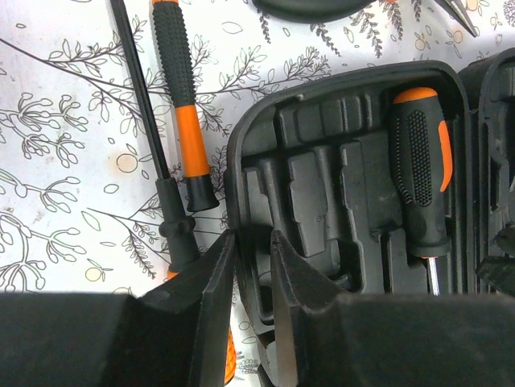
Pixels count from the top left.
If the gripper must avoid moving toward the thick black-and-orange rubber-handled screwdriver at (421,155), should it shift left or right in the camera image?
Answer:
Left.
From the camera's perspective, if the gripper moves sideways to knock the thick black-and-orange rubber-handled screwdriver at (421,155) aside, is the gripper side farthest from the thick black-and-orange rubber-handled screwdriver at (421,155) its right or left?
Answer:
Left.
